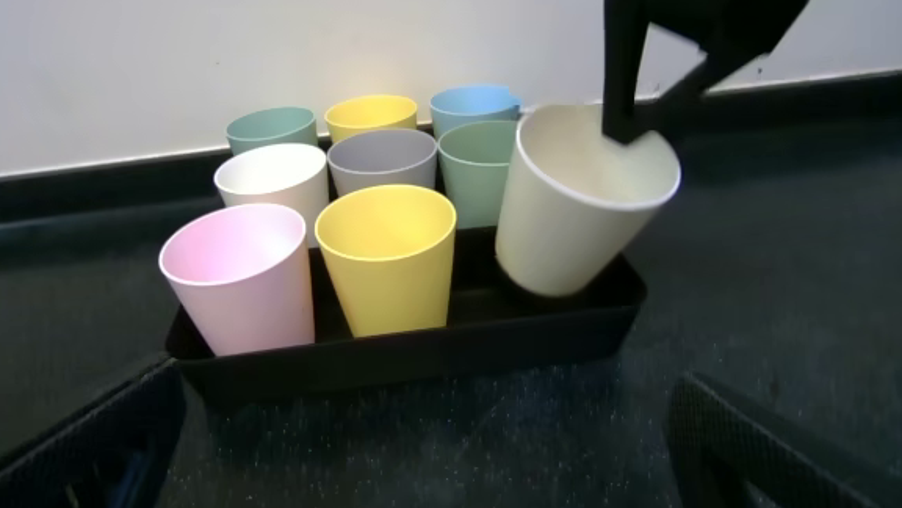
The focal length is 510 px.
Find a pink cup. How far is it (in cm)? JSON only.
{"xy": [232, 259], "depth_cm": 28.5}
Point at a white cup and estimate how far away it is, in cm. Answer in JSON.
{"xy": [277, 173], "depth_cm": 36.6}
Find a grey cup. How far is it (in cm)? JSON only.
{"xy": [382, 157], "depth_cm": 37.6}
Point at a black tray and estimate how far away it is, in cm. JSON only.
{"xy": [514, 330], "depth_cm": 26.4}
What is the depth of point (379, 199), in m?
0.299
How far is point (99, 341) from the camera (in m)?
0.341
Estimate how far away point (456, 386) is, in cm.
28.3
